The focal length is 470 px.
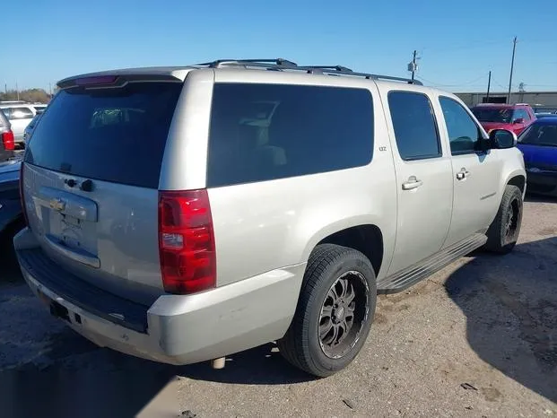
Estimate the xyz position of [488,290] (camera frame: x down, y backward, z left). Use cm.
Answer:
(78, -455, -201)

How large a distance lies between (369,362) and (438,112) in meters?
2.27

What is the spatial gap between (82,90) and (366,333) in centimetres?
245

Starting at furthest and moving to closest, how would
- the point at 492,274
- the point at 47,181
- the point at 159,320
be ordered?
the point at 492,274 > the point at 47,181 > the point at 159,320

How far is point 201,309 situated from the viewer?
7.47 ft

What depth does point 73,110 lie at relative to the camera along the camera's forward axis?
2.98 m

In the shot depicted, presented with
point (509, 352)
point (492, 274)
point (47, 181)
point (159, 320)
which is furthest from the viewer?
point (492, 274)

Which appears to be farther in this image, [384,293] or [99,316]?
[384,293]

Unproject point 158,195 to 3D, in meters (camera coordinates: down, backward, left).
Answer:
(-0.06, -2.23, 0.56)

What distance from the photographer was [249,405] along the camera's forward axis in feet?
9.30

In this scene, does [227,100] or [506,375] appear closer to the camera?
[227,100]

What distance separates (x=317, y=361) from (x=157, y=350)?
1.08m

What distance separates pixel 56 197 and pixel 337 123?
178 centimetres

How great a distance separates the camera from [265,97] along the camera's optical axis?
2.69m

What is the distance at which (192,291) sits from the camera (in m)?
2.28

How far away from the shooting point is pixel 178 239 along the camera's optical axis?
222 centimetres

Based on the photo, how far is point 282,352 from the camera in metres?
2.97

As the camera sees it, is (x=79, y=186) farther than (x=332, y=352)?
No

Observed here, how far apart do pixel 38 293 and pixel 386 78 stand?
2.95 meters

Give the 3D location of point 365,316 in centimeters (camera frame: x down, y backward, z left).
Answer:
(74, -328, -60)

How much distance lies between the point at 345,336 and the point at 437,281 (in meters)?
1.89

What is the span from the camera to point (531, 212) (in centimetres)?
795

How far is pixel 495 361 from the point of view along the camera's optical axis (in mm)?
3320
